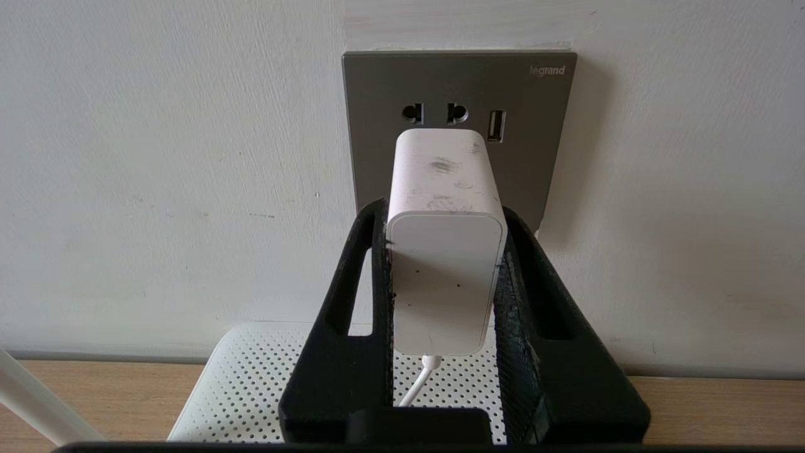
dist the dark grey wall socket to the adapter (m) = 0.065
the adapter maximum length (m) = 0.073
the white router range from camera (m) = 0.211
width of the adapter (m) = 0.029
closer to viewer the dark grey wall socket vs the adapter = adapter
